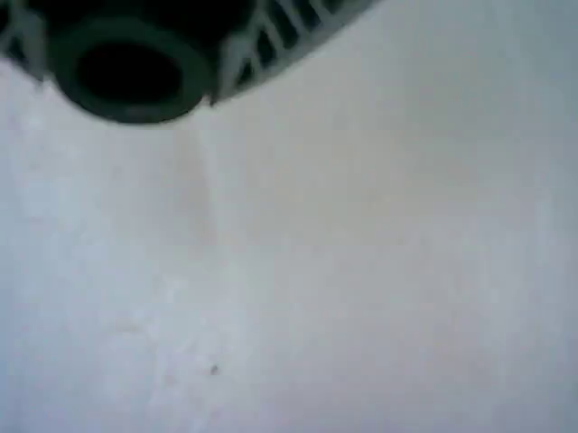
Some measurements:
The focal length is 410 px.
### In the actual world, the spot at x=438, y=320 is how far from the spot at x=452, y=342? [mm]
12 millimeters

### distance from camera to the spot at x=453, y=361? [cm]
19.6 centimeters

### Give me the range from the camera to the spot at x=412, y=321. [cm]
20.1 centimeters

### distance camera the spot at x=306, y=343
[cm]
21.0 centimeters

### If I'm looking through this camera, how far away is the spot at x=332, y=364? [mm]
206 millimeters

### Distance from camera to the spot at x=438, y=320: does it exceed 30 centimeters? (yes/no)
no

